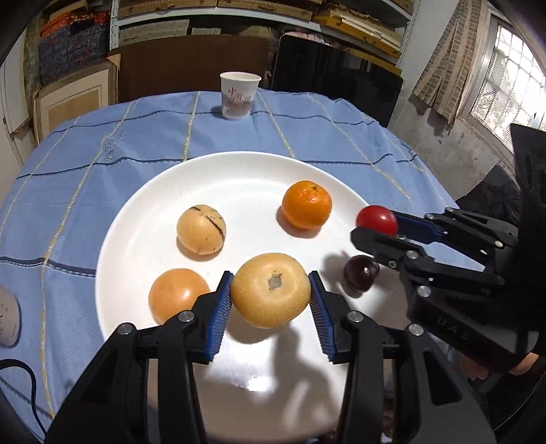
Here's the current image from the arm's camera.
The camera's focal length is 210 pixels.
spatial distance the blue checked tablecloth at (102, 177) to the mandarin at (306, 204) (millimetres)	256
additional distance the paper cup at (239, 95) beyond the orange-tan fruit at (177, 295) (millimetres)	192
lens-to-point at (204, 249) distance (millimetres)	153
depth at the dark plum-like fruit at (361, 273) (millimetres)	158
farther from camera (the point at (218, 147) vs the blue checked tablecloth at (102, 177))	point at (218, 147)
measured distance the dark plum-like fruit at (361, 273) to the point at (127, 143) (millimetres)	357
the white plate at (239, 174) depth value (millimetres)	217
